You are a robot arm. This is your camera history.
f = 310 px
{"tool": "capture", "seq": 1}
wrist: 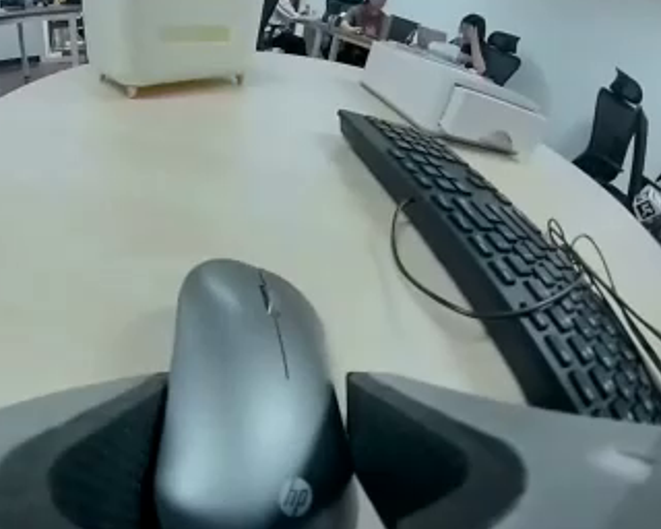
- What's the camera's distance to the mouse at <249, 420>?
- Approx. 74 mm
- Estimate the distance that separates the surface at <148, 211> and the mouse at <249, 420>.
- Approx. 135 mm
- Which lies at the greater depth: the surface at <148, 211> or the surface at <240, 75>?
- The surface at <240, 75>
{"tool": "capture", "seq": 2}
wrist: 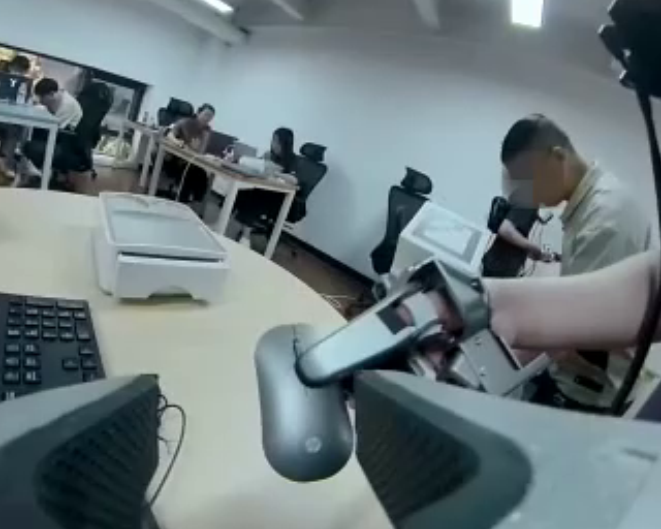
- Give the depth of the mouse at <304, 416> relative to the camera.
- Approx. 173 mm
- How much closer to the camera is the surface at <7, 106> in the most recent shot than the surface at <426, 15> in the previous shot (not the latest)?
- 1622 mm
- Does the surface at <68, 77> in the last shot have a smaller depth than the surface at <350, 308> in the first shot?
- No
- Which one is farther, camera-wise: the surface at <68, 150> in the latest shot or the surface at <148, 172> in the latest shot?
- The surface at <148, 172> in the latest shot
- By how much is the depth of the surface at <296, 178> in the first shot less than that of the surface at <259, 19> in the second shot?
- 3077 mm
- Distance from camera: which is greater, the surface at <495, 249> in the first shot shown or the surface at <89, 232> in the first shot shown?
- The surface at <495, 249> in the first shot shown
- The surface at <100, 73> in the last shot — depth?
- Approx. 2860 mm
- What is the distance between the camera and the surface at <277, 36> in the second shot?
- Approx. 3281 mm
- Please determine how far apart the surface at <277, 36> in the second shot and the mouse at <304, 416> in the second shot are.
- Approx. 4325 mm
